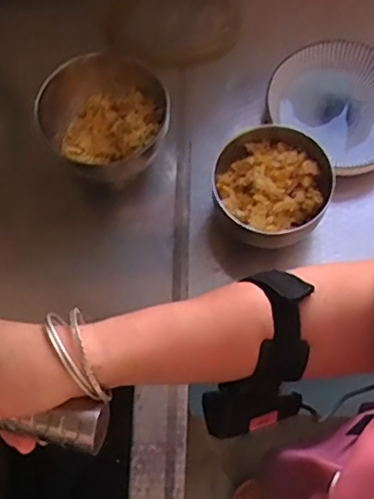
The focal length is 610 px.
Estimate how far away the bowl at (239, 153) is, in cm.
66.8
